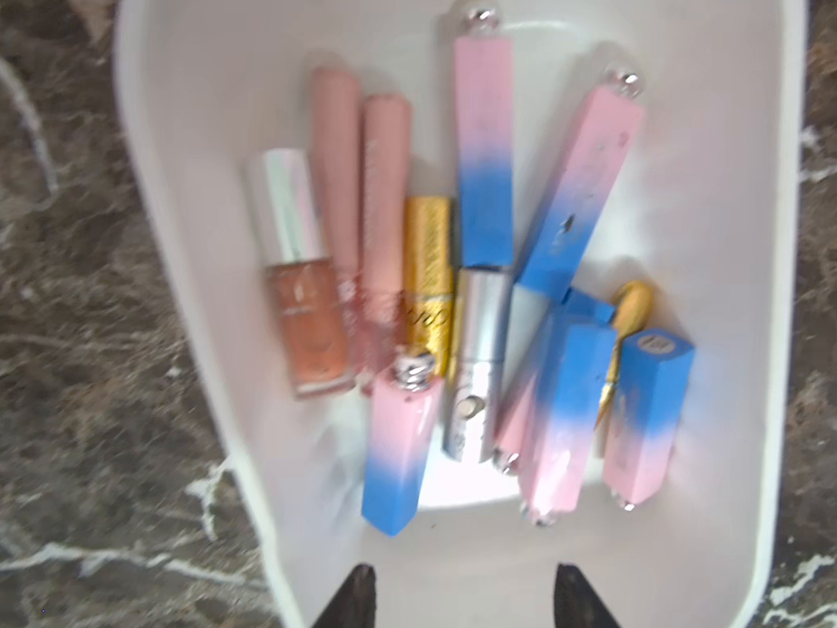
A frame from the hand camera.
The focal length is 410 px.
- 40 millimeters wide hole, the lipstick seen at [609, 118] pass or not
Answer yes or no.
- yes
- Camera distance of the lipstick seen at [609, 118]? Reply in plain English.
- The distance from the camera to the lipstick seen at [609, 118] is 142 millimeters.
